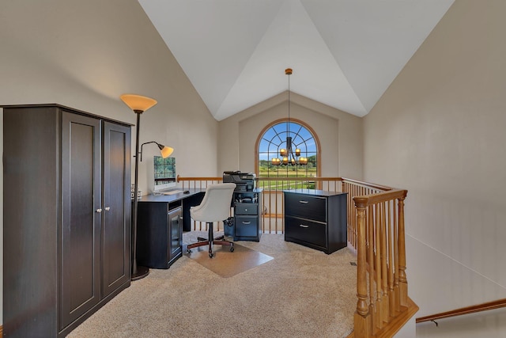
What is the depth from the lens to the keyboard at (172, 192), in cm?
340.4
